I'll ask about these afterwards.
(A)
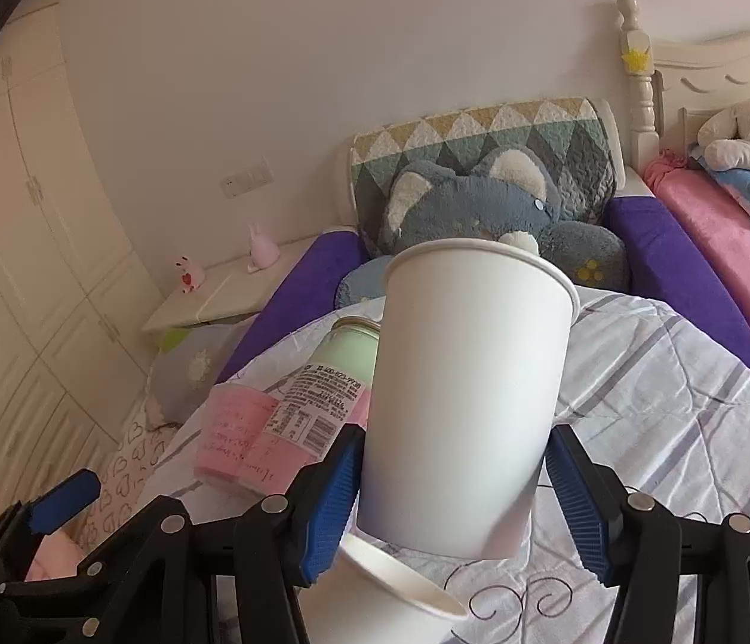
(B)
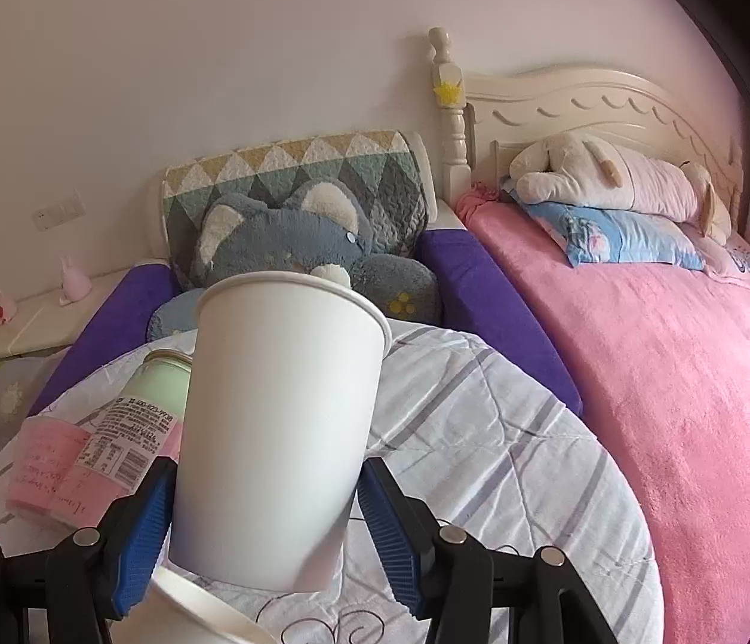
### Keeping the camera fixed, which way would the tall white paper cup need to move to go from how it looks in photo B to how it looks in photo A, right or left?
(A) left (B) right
(B) right

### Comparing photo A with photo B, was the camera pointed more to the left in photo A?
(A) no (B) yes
(B) yes

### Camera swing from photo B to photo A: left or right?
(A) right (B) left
(B) left

